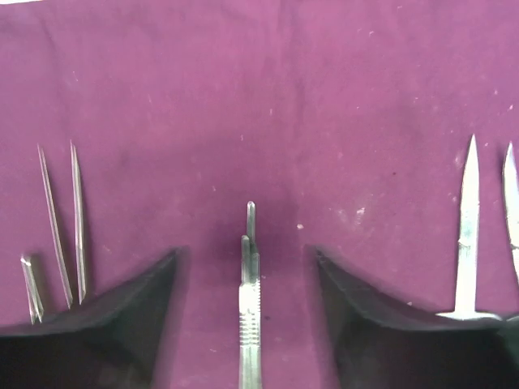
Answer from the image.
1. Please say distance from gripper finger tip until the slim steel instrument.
5.6 cm.
